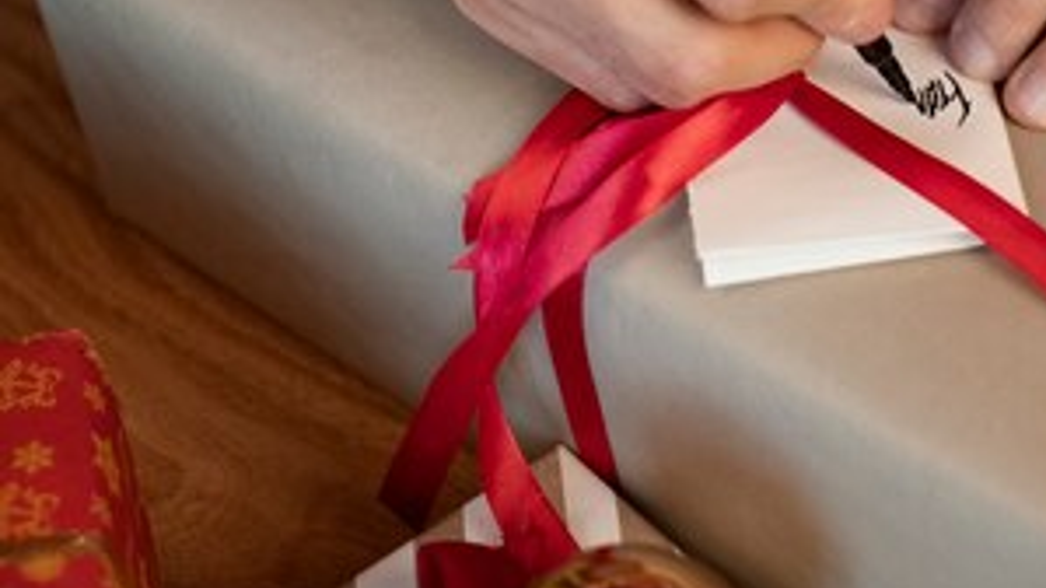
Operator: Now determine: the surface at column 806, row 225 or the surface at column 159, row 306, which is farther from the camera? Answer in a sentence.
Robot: It's the surface at column 159, row 306.
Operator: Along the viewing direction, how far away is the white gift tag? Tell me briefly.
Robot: 37.7 inches.
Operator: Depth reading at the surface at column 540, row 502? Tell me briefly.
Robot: 37.3 inches, roughly.
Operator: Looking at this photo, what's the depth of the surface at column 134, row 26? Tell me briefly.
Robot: Depth: 42.3 inches.
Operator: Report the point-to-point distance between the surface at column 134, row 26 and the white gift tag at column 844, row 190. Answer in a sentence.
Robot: I get 9.2 inches.
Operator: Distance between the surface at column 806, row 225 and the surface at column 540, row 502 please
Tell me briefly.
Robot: 3.8 inches or so.
